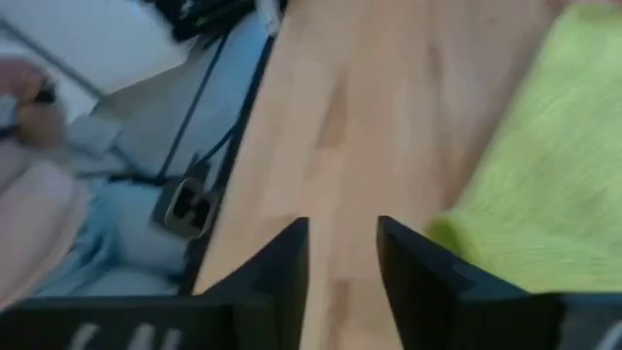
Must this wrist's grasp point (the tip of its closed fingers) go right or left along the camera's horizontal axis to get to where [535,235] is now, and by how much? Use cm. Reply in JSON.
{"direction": "right", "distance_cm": 12.4}

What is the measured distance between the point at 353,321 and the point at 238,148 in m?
0.235

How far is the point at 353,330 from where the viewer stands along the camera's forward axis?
0.208 metres

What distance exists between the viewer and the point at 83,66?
8.821 feet

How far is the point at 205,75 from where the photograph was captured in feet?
7.593

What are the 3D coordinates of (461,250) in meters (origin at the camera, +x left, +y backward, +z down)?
(-0.092, -0.198, 0.047)

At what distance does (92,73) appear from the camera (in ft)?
9.012

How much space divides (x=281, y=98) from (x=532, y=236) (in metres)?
0.291

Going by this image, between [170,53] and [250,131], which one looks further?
[170,53]

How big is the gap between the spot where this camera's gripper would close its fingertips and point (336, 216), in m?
0.153

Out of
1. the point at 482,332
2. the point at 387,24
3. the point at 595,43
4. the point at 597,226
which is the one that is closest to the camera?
the point at 482,332

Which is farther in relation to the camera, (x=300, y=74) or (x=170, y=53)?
(x=170, y=53)

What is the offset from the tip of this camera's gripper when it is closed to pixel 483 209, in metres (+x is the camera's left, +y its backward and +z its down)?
(-0.102, -0.101, 0.004)

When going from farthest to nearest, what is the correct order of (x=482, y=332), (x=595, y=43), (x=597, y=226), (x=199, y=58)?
(x=199, y=58) → (x=595, y=43) → (x=597, y=226) → (x=482, y=332)

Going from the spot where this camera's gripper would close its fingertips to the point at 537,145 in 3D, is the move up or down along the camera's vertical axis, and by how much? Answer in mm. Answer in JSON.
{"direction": "up", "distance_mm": 40}

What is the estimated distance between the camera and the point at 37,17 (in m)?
2.342

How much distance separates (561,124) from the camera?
0.717 feet

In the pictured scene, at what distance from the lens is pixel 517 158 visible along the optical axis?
22.0 cm

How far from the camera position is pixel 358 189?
0.266 m

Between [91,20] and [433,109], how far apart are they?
2.997m

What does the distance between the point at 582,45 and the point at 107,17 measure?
299.2cm

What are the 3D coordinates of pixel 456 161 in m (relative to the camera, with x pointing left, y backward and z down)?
(-0.107, -0.239, -0.011)

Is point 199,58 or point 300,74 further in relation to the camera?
point 199,58

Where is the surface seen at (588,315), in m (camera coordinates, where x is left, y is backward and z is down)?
(-0.031, -0.035, 0.016)

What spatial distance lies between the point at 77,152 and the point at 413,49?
37.30 inches

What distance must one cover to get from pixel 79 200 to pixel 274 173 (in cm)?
57.6

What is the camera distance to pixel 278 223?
0.284 meters
